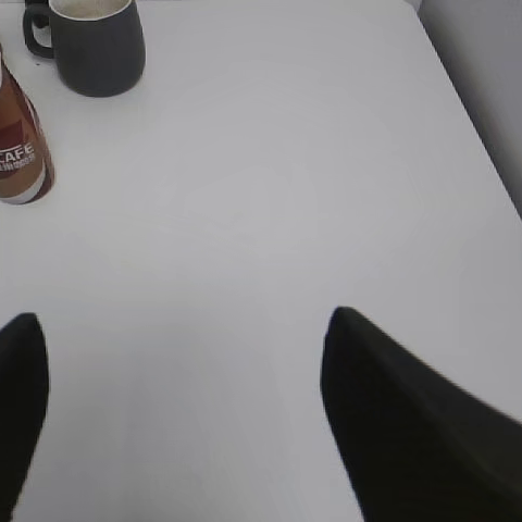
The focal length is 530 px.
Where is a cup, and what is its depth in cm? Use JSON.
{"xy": [97, 49], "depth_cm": 48.2}
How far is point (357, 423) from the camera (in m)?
0.101
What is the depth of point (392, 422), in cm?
8.8
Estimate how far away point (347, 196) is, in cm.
44.7
